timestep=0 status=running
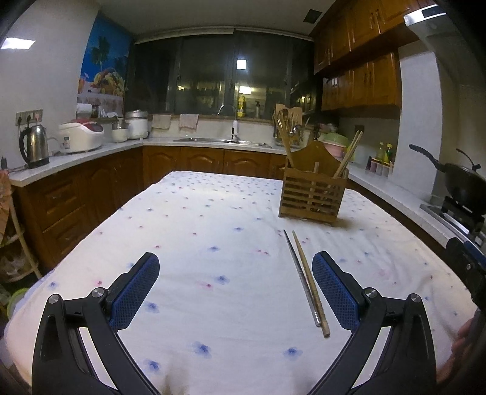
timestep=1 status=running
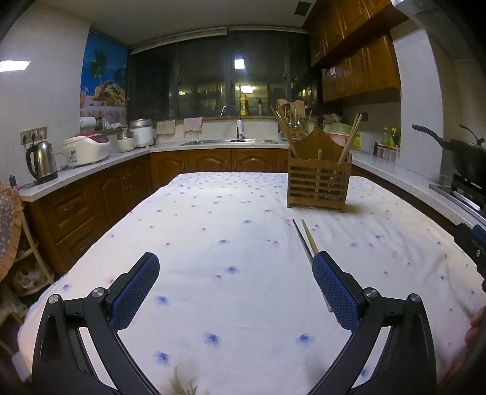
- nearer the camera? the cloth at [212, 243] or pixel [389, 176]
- The cloth at [212, 243] sits closer.
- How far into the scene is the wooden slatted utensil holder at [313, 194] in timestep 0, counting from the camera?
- That's 38.4 centimeters.
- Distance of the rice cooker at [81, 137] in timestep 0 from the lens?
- Approximately 79.1 centimeters.
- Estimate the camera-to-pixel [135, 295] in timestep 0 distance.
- Somewhere near 7.5 centimeters.
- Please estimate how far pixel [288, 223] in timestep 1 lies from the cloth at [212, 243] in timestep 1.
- 14.8 centimeters
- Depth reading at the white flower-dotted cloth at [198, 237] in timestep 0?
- About 31.5 centimeters from the camera.
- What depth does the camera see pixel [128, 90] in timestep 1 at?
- It's roughly 182.3 centimeters from the lens.
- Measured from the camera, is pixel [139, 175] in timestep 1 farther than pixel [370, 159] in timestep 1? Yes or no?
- Yes.
